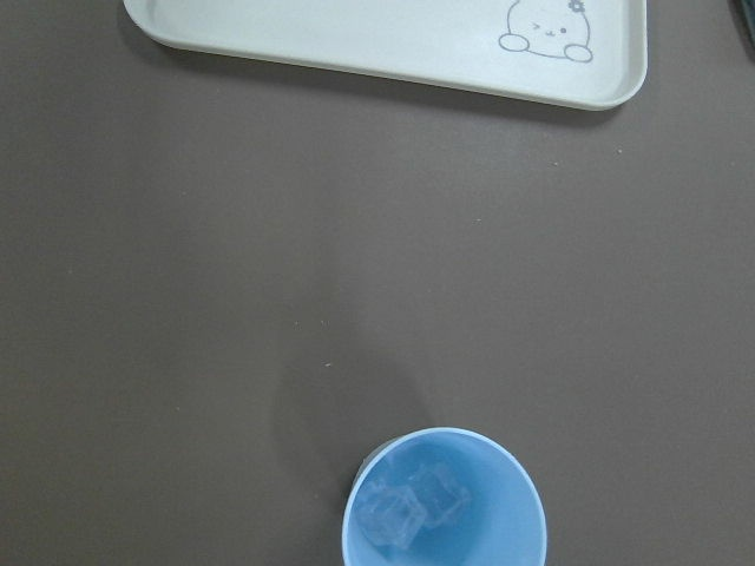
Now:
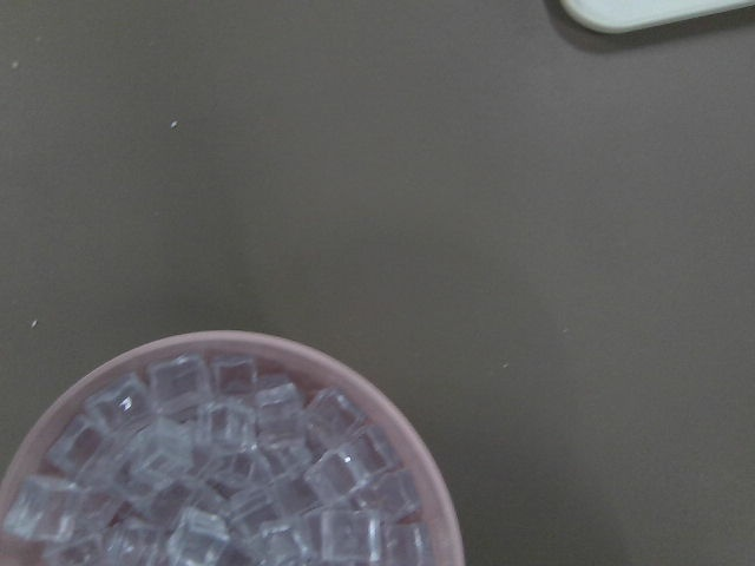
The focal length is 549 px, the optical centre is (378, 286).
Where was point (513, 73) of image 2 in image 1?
[41, 50]
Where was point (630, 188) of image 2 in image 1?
[105, 213]
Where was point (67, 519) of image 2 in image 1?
out of view
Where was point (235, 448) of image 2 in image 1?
out of view
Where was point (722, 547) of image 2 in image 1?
out of view
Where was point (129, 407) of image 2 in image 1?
out of view
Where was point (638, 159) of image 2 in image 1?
[130, 186]
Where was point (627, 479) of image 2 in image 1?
out of view
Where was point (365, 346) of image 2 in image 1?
out of view
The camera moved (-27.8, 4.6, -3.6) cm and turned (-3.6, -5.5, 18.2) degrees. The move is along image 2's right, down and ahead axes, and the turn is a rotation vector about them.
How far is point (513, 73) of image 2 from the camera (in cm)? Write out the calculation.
In image 1: (41, 50)
Lens distortion: small
Without the rotation = (41, 50) rotated by (3.6, 5.5, -18.2) degrees = (44, 130)
Parallax in x = 44 − 513 = -469 px
Pixels from centre = 44 − 378 = -334 px
Depth = (focal length × move right − pixels from centre × move ahead) / parallax = (549 × (-27.8) − (-334) × (-3.6)) / (-469) = (-15262.2 − 1202.4) / (-469) = -16464.6 / (-469) = 35.1 cm
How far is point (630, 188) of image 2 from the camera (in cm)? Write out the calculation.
In image 1: (105, 213)
Lens distortion: small
Without the rotation = (105, 213) rotated by (3.6, 5.5, -18.2) degrees = (152, 260)
Parallax in x = 152 − 630 = -478 px
Pixels from centre = 152 − 378 = -226 px
Depth = (focal length × move right − pixels from centre × move ahead) / parallax = (549 × (-27.8) − (-226) × (-3.6)) / (-478) = (-15262.2 − 813.6) / (-478) = -16075.8 / (-478) = 33.6 cm
